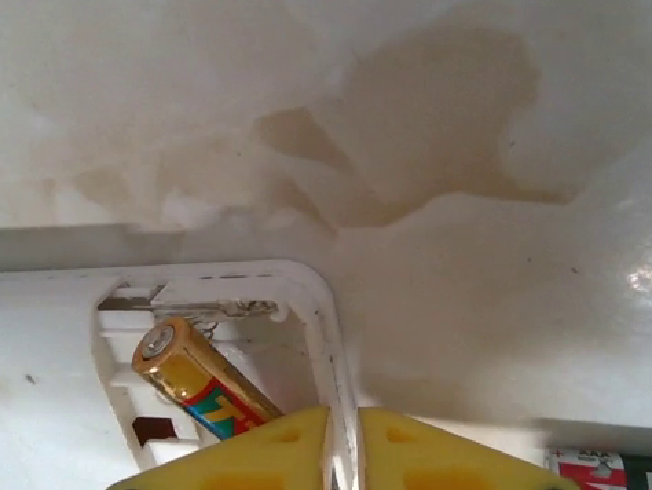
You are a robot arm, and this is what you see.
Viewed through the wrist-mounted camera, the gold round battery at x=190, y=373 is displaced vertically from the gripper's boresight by two centimetres up.
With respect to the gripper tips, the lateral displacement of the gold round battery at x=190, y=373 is two centimetres to the left.
